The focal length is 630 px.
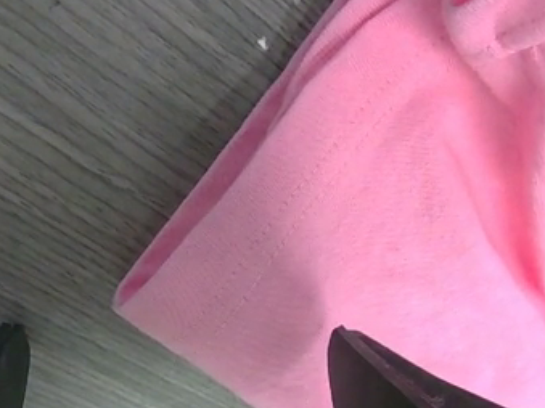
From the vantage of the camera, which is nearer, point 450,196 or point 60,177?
point 60,177

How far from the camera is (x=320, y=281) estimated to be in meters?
0.165

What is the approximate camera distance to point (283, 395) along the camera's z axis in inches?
6.59

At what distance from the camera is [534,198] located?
164mm

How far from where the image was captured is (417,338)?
0.580ft

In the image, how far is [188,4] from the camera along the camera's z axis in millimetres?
149

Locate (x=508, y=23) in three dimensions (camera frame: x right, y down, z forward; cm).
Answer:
(4.6, -3.5, 13.3)

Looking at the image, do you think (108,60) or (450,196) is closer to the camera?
(108,60)

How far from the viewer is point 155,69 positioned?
14.8 cm

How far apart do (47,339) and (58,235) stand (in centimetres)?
2.6

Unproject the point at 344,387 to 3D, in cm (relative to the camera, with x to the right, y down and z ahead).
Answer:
(1.5, 4.0, 13.5)

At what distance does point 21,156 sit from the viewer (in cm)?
13.8

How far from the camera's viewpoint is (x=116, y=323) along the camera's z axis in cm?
15.4

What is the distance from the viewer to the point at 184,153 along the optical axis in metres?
0.154

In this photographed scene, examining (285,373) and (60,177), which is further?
(285,373)

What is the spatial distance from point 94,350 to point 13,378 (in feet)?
0.085

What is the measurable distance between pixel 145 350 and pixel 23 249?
4.1 centimetres

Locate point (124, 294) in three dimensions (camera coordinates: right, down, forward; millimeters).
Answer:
(-36, 22, 151)

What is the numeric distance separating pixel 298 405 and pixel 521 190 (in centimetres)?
8.0

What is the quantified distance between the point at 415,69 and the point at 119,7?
0.231ft

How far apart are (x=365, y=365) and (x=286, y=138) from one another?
0.059 meters
